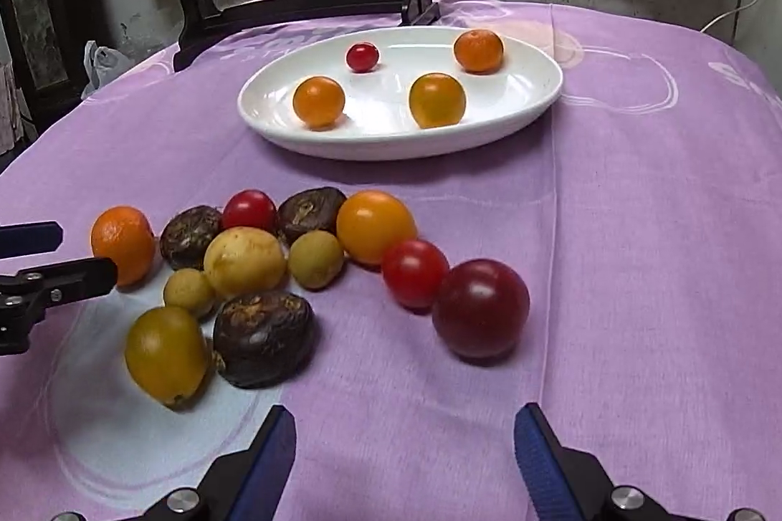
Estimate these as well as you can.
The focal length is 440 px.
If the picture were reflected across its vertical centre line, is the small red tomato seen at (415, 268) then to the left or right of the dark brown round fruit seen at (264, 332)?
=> Left.
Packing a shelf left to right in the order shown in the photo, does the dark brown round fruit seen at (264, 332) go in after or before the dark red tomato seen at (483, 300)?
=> Before.
